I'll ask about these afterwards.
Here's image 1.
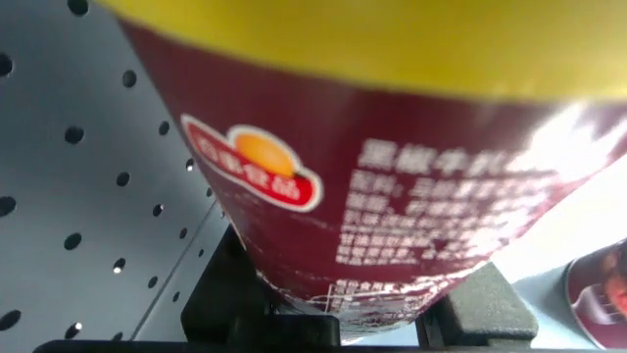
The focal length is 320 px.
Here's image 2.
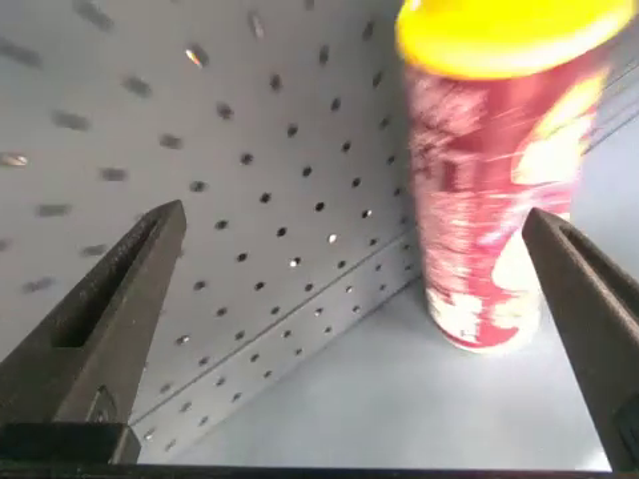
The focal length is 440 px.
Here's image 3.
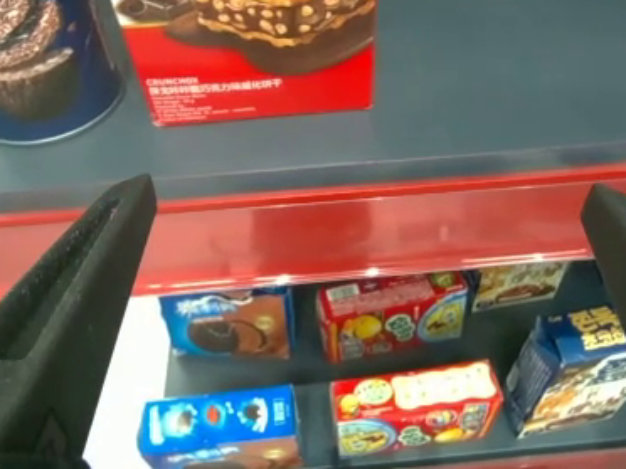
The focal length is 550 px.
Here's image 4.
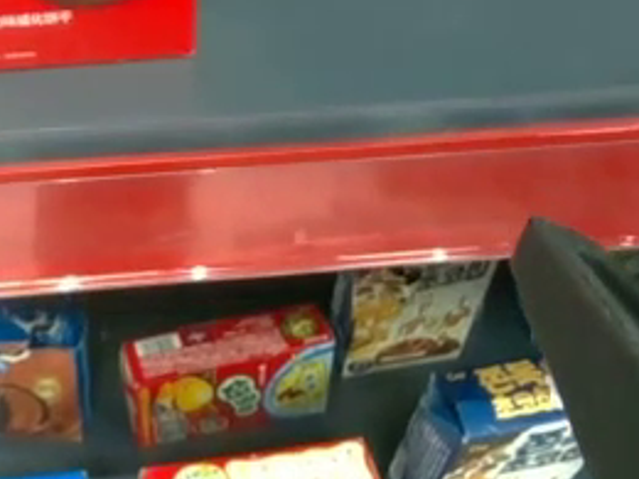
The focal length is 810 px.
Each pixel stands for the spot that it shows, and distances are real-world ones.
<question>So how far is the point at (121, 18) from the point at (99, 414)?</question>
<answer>39.5 cm</answer>
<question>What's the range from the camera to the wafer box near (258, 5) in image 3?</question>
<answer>19.2 cm</answer>
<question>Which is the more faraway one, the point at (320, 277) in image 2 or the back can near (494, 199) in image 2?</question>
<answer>the point at (320, 277) in image 2</answer>
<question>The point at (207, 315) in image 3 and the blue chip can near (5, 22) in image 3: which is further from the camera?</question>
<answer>the point at (207, 315) in image 3</answer>
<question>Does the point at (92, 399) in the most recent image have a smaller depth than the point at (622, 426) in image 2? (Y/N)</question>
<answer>N</answer>
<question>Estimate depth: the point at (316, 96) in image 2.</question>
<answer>19.9 cm</answer>
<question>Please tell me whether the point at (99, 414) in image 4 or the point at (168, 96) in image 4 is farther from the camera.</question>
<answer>the point at (99, 414) in image 4</answer>
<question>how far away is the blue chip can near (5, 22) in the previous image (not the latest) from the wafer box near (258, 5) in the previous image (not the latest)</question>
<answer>8.8 cm</answer>
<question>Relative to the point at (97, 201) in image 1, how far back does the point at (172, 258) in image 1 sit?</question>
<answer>4.6 cm</answer>
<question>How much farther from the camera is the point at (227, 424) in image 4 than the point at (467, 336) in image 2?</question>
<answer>29.5 cm</answer>
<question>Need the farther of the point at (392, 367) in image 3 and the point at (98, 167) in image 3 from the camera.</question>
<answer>the point at (392, 367) in image 3</answer>
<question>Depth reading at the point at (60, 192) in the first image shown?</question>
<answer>9.0 cm</answer>
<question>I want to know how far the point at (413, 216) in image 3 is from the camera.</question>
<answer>21.3 cm</answer>
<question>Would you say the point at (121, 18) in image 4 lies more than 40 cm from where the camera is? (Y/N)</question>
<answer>N</answer>
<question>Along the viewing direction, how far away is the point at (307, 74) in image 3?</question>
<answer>21.6 cm</answer>
